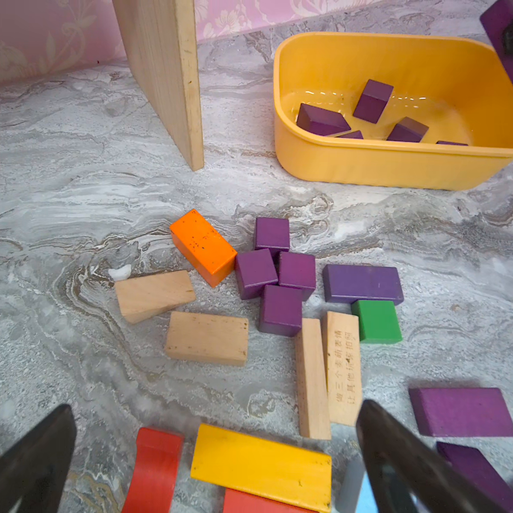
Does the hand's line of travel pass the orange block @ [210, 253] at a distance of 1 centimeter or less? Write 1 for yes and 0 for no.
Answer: 0
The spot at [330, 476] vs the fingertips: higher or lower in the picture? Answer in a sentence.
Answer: In the picture, the spot at [330, 476] appears lower than the fingertips.
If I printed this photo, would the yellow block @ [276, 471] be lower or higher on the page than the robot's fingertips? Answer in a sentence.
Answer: In the photo, the yellow block @ [276, 471] appears lower than the robot's fingertips.
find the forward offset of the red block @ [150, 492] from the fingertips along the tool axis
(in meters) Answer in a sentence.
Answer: Along the gripper's pointing direction, the red block @ [150, 492] lies ahead of the fingertips by 0.037 meters.
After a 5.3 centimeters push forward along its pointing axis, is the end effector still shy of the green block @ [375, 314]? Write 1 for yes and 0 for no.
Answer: 1
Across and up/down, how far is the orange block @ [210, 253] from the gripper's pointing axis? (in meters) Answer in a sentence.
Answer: To center the orange block @ [210, 253] on the tool axis, the gripper moves 0.006 meters left and 0.023 meters down.
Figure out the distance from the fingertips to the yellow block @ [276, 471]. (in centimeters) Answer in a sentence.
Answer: The Euclidean distance from the gripper fingertips to the yellow block @ [276, 471] is 13.0 centimeters.
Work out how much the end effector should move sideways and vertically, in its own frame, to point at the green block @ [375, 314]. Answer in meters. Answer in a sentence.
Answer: The sideways and vertical offset from the gripper's axis to the green block @ [375, 314] is 0.129 meters right and 0.060 meters down.
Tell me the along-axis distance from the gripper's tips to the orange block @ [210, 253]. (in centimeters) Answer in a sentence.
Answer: Moving straight along its axis, the tool tip reaches the level of the orange block @ [210, 253] after 15.5 centimeters.
